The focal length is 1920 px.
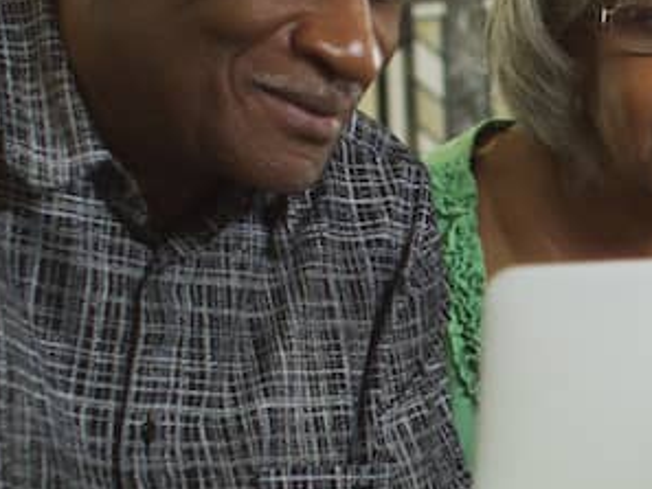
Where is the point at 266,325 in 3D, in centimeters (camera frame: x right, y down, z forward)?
(-4, 6, 136)

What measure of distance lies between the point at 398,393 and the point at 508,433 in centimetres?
51

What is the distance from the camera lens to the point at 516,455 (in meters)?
0.89

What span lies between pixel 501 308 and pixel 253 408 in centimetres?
49

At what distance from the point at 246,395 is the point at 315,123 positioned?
0.63 ft

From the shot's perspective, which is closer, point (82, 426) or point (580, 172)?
point (82, 426)

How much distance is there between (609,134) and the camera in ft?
5.55

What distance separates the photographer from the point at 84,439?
1258 mm

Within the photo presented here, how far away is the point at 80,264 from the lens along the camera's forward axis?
1.28m

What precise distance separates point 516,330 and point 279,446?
0.49 metres

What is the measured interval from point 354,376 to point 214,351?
0.11 metres

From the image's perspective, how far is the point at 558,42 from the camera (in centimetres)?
175

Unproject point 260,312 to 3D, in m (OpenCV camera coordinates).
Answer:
(-0.04, 0.05, 1.36)

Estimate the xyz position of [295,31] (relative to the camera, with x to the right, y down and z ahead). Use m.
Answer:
(-0.02, -0.14, 1.26)

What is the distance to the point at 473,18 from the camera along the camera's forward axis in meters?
3.22

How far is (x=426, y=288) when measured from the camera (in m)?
1.47

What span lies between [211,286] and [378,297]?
0.14 metres

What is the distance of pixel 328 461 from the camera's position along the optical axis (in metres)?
1.33

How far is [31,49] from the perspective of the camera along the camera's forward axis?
131 cm

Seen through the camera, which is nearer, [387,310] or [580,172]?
[387,310]
